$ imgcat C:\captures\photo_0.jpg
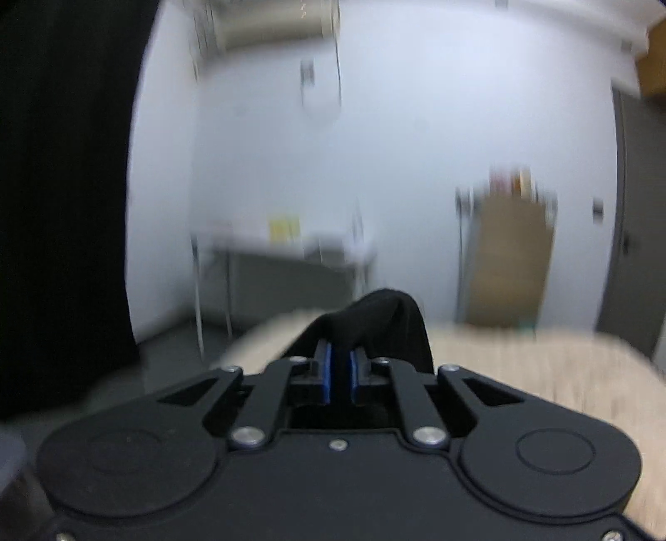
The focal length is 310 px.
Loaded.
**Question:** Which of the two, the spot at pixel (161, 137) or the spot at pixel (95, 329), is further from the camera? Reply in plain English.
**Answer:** Of the two, the spot at pixel (161, 137) and the spot at pixel (95, 329), the farther is the spot at pixel (161, 137).

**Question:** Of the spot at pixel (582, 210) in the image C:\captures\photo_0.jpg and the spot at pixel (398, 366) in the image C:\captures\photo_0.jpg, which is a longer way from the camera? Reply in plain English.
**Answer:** Between the spot at pixel (582, 210) in the image C:\captures\photo_0.jpg and the spot at pixel (398, 366) in the image C:\captures\photo_0.jpg, the object deeper in the scene is the spot at pixel (582, 210) in the image C:\captures\photo_0.jpg.

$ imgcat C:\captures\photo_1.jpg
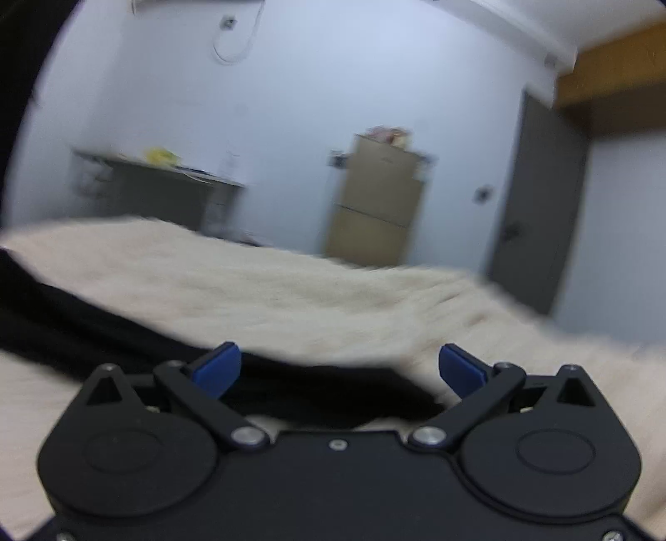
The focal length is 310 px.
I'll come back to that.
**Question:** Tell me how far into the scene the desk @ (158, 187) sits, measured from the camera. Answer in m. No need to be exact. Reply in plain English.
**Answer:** The desk @ (158, 187) appears at a camera distance of 1.7 m.

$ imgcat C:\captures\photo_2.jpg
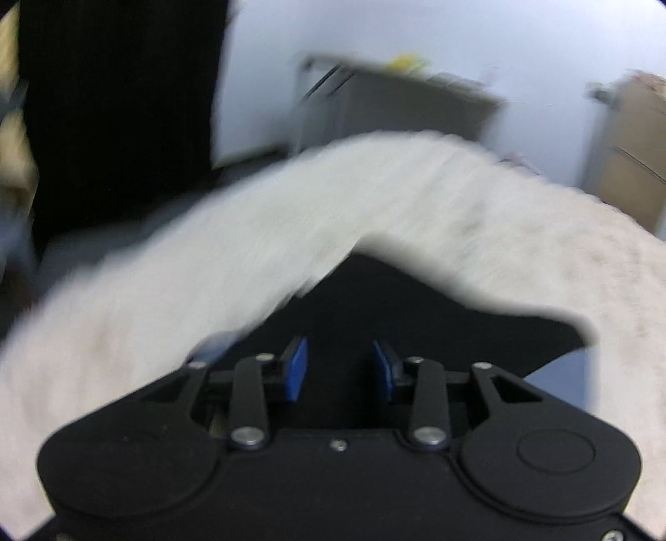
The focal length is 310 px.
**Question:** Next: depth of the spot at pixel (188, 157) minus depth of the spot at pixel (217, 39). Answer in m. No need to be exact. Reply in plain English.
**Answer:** Depth-wise, the spot at pixel (188, 157) exceeds the spot at pixel (217, 39) by 0.3 m.

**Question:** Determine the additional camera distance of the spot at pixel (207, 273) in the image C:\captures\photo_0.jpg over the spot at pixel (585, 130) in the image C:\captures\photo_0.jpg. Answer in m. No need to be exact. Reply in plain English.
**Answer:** Along the viewing axis, the spot at pixel (207, 273) in the image C:\captures\photo_0.jpg lies beyond the spot at pixel (585, 130) in the image C:\captures\photo_0.jpg by 0.8 m.

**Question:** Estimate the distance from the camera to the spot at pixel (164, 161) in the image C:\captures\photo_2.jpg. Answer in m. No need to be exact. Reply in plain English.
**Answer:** The distance between the lens and the spot at pixel (164, 161) in the image C:\captures\photo_2.jpg is 1.2 m.

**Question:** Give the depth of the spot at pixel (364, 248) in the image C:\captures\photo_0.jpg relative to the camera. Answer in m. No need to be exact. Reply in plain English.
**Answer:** From the lens, the spot at pixel (364, 248) in the image C:\captures\photo_0.jpg is about 1.7 m away.

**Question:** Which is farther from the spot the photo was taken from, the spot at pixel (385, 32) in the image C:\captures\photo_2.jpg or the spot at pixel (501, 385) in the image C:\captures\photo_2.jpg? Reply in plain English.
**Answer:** Comparing the spot at pixel (385, 32) in the image C:\captures\photo_2.jpg with the spot at pixel (501, 385) in the image C:\captures\photo_2.jpg, the object at greater depth is the spot at pixel (385, 32) in the image C:\captures\photo_2.jpg.

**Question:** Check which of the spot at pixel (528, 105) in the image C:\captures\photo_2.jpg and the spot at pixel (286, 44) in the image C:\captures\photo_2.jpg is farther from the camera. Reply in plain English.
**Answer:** Between the spot at pixel (286, 44) in the image C:\captures\photo_2.jpg and the spot at pixel (528, 105) in the image C:\captures\photo_2.jpg, the one that lies farther from the camera is the spot at pixel (286, 44) in the image C:\captures\photo_2.jpg.

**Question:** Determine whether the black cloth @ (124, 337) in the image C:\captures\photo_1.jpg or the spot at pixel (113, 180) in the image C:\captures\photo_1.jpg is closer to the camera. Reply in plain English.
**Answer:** Comparing how far the black cloth @ (124, 337) in the image C:\captures\photo_1.jpg and the spot at pixel (113, 180) in the image C:\captures\photo_1.jpg are from the camera, the nearer is the black cloth @ (124, 337) in the image C:\captures\photo_1.jpg.

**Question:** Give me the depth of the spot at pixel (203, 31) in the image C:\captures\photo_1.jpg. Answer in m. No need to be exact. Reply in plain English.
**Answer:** The camera sees the spot at pixel (203, 31) in the image C:\captures\photo_1.jpg at a depth of 1.3 m.

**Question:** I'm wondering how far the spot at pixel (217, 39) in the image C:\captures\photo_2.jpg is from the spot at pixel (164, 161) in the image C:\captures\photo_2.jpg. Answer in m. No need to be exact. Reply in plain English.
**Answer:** Measured in 3D, the distance from the spot at pixel (164, 161) in the image C:\captures\photo_2.jpg to the spot at pixel (217, 39) in the image C:\captures\photo_2.jpg is 0.6 m.

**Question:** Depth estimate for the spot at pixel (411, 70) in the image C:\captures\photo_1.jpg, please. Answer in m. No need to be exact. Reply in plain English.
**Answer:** Measured from the camera, the spot at pixel (411, 70) in the image C:\captures\photo_1.jpg is 1.5 m away.

